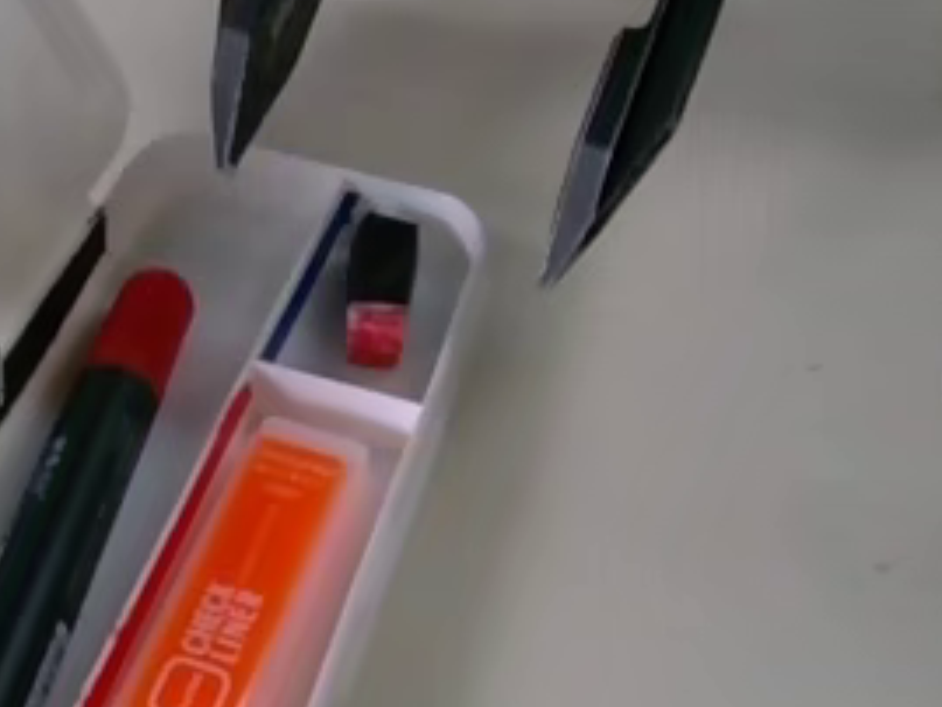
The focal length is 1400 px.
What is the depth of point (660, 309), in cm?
32.0
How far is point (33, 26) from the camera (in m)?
0.303
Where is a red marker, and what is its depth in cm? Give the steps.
Location: (33, 603)
Edges: (5, 542), (93, 576)
Size in pixels = sqrt((93 - 5)^2 + (576 - 542)^2) = 94 px
Actual size: about 1.7 cm
Distance from the camera = focal length * actual size / size in pixels = 1400 * 1.7 / 94 = 25.3 cm
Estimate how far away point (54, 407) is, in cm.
28.8
